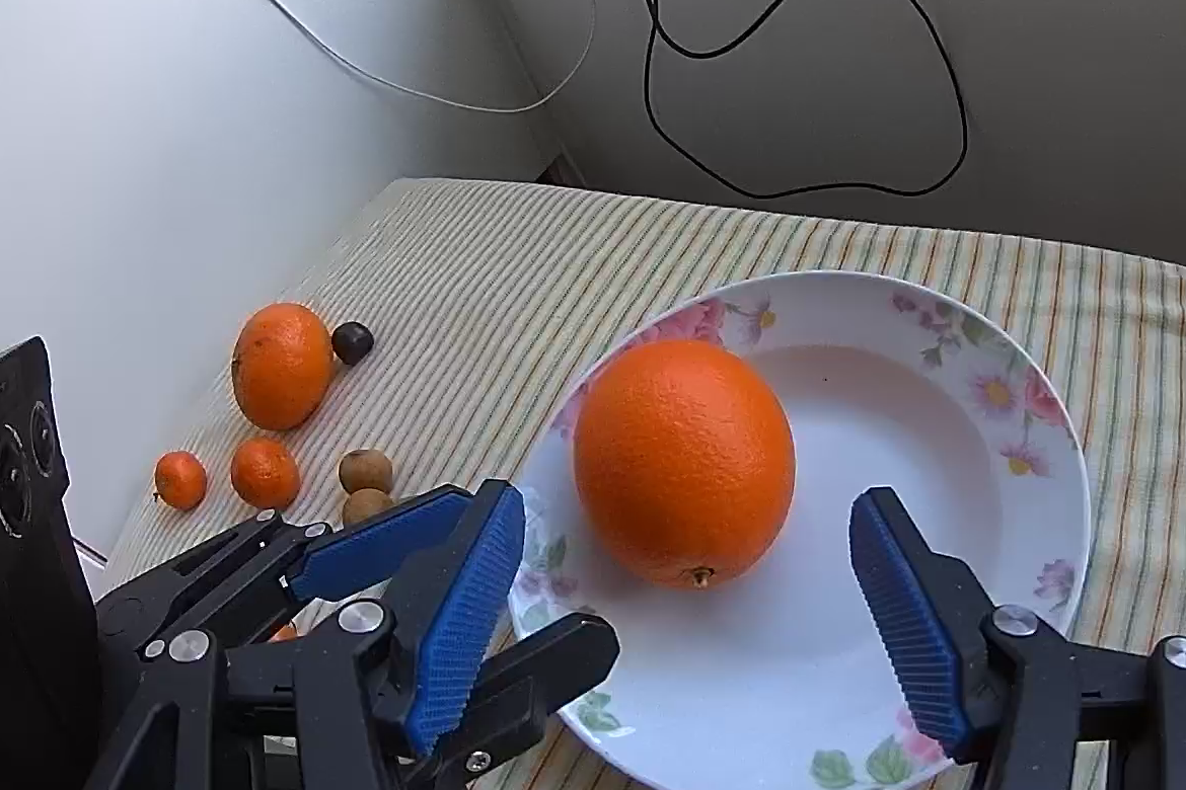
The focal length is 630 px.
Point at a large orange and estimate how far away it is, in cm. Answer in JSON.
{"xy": [684, 448], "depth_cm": 15.6}
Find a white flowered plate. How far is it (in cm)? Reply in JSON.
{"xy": [752, 695], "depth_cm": 15.7}
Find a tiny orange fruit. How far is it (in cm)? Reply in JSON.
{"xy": [262, 466], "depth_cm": 25.8}
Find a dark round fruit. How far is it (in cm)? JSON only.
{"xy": [352, 342], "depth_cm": 32.5}
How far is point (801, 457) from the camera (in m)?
0.21
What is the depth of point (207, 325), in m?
0.38
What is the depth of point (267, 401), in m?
0.28
